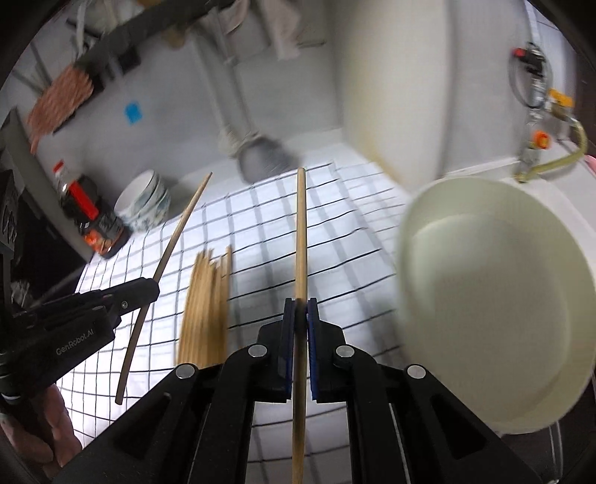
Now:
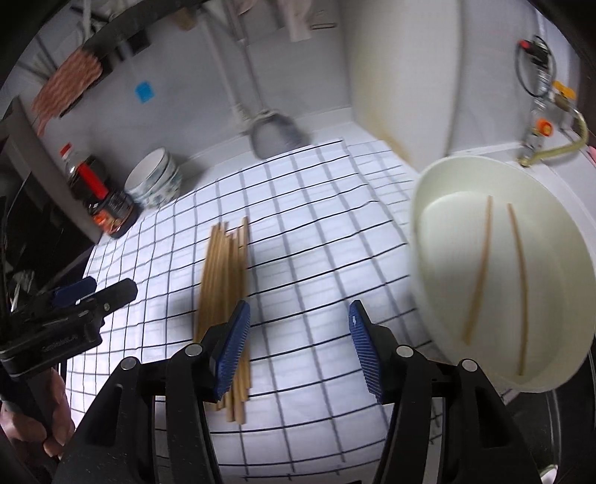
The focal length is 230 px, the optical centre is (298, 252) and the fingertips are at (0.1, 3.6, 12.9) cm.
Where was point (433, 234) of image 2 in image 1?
[422, 263]
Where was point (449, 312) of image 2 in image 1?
[437, 347]
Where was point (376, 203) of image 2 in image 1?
[364, 231]
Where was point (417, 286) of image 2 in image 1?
[403, 320]
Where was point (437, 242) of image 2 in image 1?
[426, 272]
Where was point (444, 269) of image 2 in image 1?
[433, 300]
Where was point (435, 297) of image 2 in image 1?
[423, 331]
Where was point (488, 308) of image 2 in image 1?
[480, 339]
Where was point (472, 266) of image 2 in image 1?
[462, 295]
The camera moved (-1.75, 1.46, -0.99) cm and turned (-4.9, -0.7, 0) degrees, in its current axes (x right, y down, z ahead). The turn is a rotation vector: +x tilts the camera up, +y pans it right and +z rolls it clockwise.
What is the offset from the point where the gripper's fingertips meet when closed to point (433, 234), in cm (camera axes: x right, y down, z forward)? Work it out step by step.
Match in image 1: (422, 263)
Lens distortion: too large to triangulate
Depth ≈ 23.4 cm
Right of the camera ≈ 15.6 cm
Down from the camera ≈ -2.1 cm
Offset = (right, down, depth) − fingertips = (15.6, -2.1, 23.4) − (0.1, 3.6, 12.9) = (15.5, -5.7, 10.5) cm
Between the fingers? no
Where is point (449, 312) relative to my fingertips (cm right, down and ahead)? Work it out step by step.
Match in image 1: (437, 347)
Lens distortion: too large to triangulate
Depth ≈ 18.4 cm
Right of the camera ≈ 14.8 cm
Down from the camera ≈ 5.8 cm
Offset = (right, down, depth) − fingertips = (14.8, 5.8, 18.4) − (0.1, 3.6, 12.9) = (14.7, 2.2, 5.5) cm
Between the fingers? no
